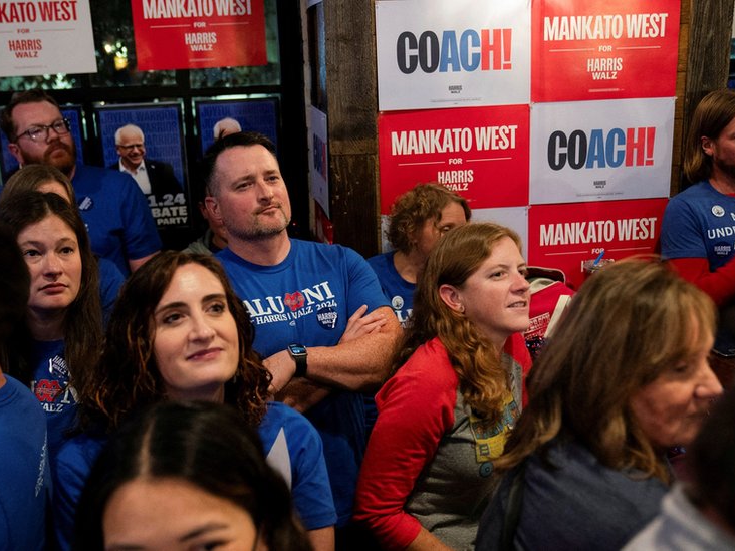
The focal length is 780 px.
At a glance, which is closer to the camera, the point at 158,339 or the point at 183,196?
the point at 158,339

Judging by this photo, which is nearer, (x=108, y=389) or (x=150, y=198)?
(x=108, y=389)

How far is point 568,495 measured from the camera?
4.54 ft

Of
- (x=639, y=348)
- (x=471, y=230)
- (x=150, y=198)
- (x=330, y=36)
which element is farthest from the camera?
(x=150, y=198)

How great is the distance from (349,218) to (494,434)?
174 centimetres

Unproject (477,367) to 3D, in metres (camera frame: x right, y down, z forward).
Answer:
(0.30, 0.25, 2.15)

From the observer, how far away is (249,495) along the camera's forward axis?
1.27 m

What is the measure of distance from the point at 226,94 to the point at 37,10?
1.08m

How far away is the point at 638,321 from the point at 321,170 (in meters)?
2.76

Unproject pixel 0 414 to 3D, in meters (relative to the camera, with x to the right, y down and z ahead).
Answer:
(-0.79, 0.30, 1.67)

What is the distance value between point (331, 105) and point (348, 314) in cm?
124

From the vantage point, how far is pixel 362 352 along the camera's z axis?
251 cm

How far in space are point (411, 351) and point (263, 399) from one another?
0.53m

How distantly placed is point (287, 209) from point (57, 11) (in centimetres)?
227

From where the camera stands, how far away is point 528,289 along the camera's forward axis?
232 cm

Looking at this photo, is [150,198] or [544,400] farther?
[150,198]

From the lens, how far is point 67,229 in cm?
248

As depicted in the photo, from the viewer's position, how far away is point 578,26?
145 inches

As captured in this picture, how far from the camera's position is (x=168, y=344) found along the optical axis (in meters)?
1.84

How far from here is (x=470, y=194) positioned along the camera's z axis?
3789mm

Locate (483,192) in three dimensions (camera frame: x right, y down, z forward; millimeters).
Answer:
(564, -405, 3803)

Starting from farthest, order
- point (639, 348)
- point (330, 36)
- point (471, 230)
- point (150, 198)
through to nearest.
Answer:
point (150, 198) > point (330, 36) > point (471, 230) > point (639, 348)

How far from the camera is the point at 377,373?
253 centimetres
